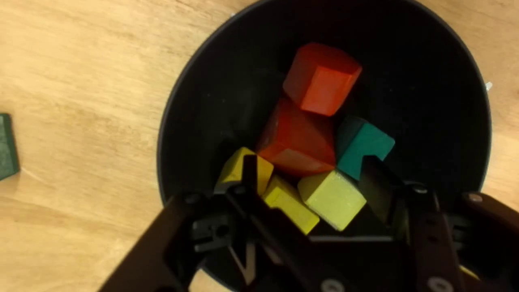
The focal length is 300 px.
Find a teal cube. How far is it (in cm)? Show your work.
Location: (365, 146)
Edge pixels: (342, 172), (374, 125)
Size in the image = sqrt((374 - 342)^2 + (172 - 125)^2) = 57 px
Actual size: about 3.2 cm
Distance = focal length * actual size / size in the image = 300 * 3.2 / 57 = 16.8 cm
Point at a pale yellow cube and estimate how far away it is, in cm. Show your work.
Location: (335, 198)
Edge pixels: (315, 213), (345, 177)
Size in the image = sqrt((345 - 315)^2 + (213 - 177)^2) = 47 px
Actual size: about 2.8 cm
Distance = focal length * actual size / size in the image = 300 * 2.8 / 47 = 17.9 cm
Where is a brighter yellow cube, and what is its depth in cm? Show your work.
Location: (290, 204)
Edge pixels: (267, 186), (316, 224)
Size in the image = sqrt((316 - 267)^2 + (224 - 186)^2) = 62 px
Actual size: about 3.8 cm
Distance = focal length * actual size / size in the image = 300 * 3.8 / 62 = 18.4 cm
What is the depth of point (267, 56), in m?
0.18
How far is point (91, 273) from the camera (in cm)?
22.0
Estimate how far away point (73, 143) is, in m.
0.20
